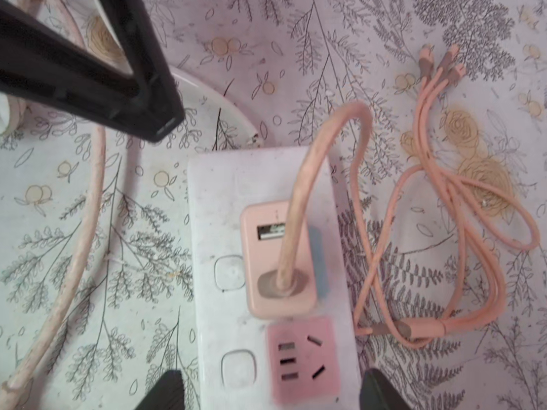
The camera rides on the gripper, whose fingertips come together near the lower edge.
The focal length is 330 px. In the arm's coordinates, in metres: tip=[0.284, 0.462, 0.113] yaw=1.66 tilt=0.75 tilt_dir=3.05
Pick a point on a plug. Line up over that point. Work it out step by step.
Plug: pixel (262, 216)
Where the gripper would land: (244, 355)
Error right in the picture ~ 0.002 m
Error up in the picture ~ 0.053 m
Picture right, in the arm's axes = (cos(yaw), sin(yaw)) = (cos(1.66), sin(1.66)) = (-0.089, 0.996)
Picture up, in the arm's axes = (-sin(yaw), cos(yaw)) = (-0.996, -0.089)
Move = error right * picture right + error up * picture up = 0.002 * (-0.089, 0.996) + 0.053 * (-0.996, -0.089) = (-0.053, -0.003) m
Goal = tip + move = (0.284, 0.462) + (-0.053, -0.003) = (0.231, 0.459) m
Distance to move = sqrt((-0.053)**2 + (-0.003)**2) = 0.053 m
Lined up to begin with (within 0.02 m)? 0.053 >= 0.02, so no
